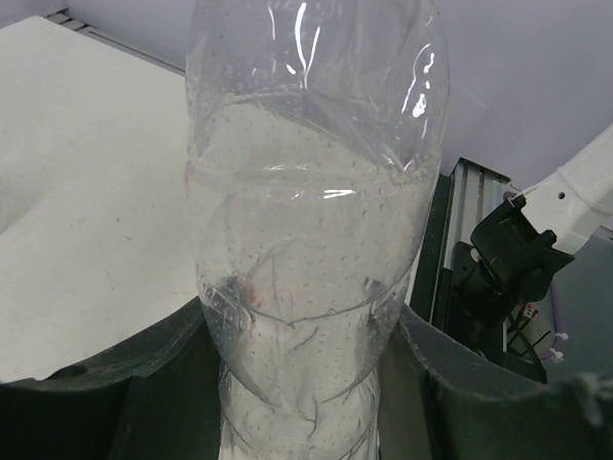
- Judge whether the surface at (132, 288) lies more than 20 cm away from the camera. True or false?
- true
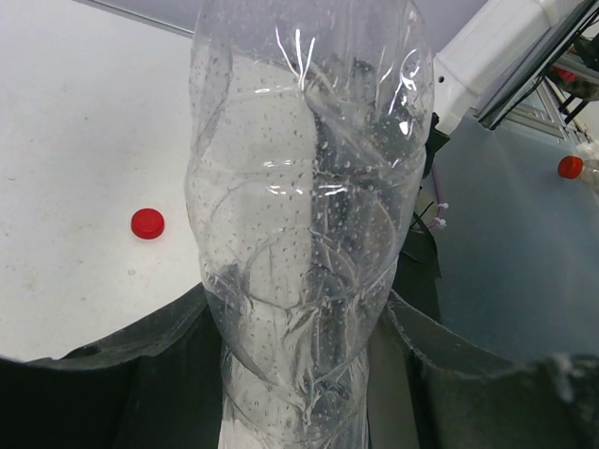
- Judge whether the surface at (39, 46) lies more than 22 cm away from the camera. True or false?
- true
